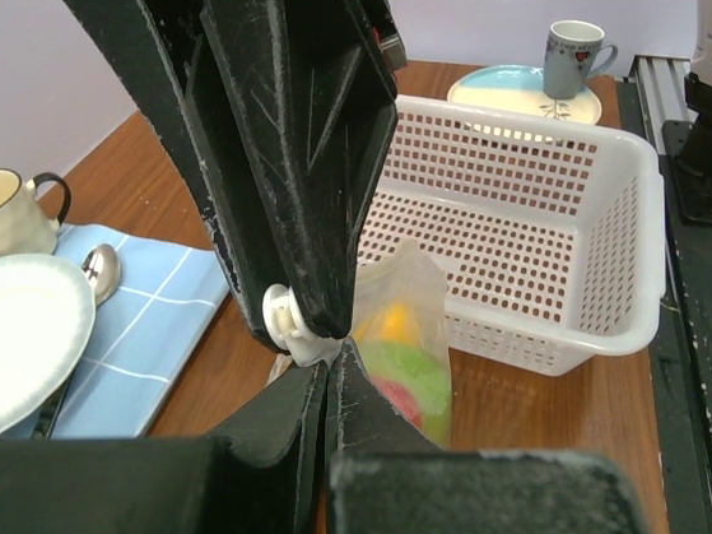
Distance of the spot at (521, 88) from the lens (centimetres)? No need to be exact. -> about 73 centimetres
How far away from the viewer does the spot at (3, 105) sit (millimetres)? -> about 557 millimetres
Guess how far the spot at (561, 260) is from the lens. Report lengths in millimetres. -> about 495 millimetres
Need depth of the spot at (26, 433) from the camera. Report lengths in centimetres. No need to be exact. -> about 40 centimetres
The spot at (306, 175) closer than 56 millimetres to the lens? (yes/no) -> no
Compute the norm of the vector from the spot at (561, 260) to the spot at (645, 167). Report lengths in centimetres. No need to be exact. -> about 11 centimetres
